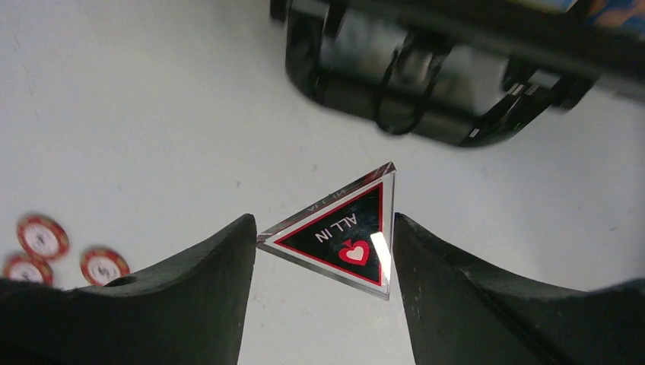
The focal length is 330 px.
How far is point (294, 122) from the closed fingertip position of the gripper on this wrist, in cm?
9.1

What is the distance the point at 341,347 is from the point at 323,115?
0.643 ft

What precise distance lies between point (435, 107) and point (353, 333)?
193 mm

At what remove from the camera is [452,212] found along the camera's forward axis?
0.761 feet

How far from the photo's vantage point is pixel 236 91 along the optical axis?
212mm

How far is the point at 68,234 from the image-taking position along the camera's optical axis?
10.09 inches

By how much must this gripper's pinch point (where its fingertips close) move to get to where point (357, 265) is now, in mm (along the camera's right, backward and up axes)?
(15, -4, -21)

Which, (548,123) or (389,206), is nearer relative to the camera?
(389,206)

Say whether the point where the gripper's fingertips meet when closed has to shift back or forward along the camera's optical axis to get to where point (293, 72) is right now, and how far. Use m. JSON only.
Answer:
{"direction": "forward", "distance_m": 0.035}

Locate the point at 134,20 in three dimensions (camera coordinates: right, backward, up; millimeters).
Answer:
(-118, -201, 101)

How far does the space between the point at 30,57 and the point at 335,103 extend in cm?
20.2

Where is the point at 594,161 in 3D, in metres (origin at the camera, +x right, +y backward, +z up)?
(0.178, -0.214, 0.015)

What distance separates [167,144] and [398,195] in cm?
16.5

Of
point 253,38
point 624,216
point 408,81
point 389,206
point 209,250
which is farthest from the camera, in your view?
point 624,216

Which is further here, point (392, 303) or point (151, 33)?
point (392, 303)

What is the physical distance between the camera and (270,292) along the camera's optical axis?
10.37 inches

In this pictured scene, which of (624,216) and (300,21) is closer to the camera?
(300,21)

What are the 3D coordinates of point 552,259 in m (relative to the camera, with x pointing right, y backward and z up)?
(0.168, -0.240, -0.056)

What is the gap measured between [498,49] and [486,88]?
58 millimetres

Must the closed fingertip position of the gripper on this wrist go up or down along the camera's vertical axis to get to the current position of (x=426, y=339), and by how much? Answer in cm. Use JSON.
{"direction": "down", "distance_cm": 3.1}

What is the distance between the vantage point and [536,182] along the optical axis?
0.221 meters

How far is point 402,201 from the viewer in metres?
0.231

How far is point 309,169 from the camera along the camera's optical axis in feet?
0.746

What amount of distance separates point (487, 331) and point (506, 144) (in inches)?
7.18

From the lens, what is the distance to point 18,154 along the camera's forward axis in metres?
0.236

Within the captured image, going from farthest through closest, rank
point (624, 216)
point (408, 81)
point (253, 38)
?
point (624, 216) > point (253, 38) > point (408, 81)

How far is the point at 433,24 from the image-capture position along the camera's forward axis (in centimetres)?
14.5
